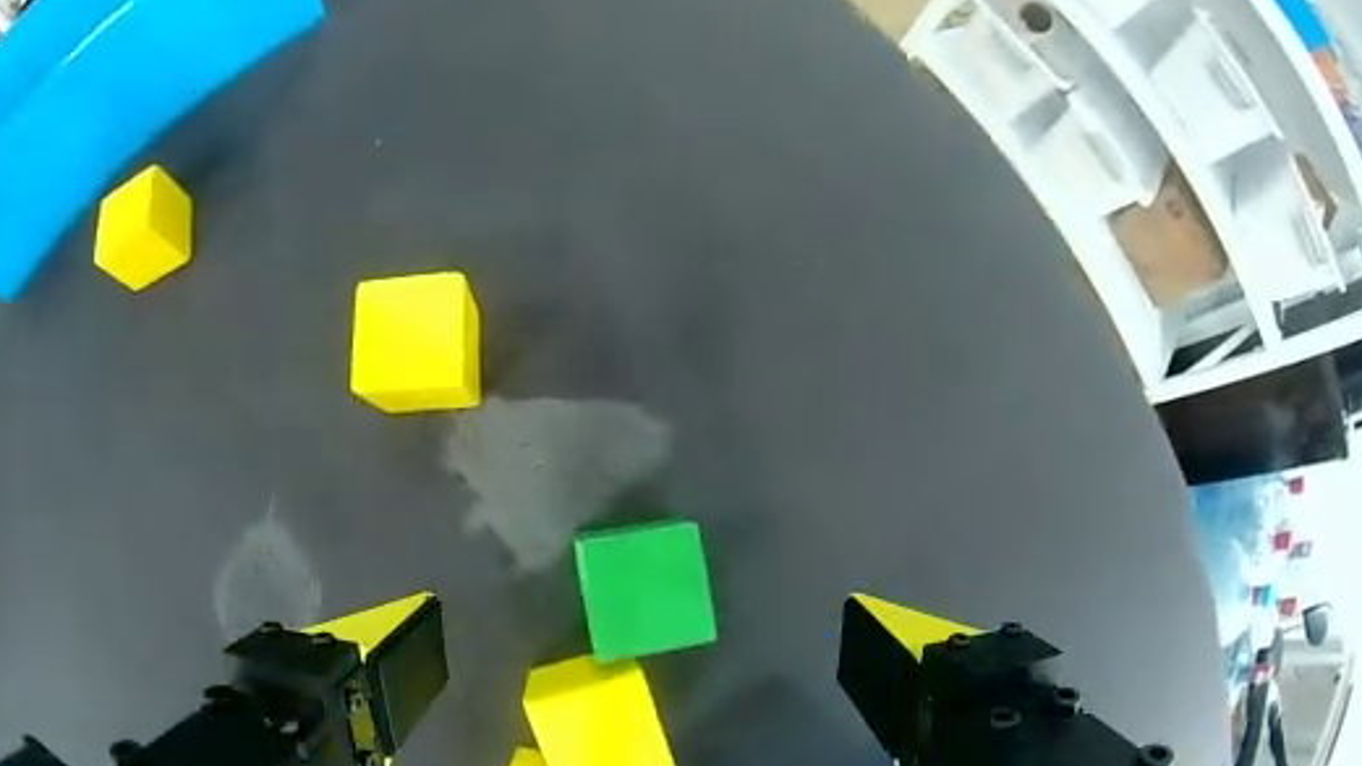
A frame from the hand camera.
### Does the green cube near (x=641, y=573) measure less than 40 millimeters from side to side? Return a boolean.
True

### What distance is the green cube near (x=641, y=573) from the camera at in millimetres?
119

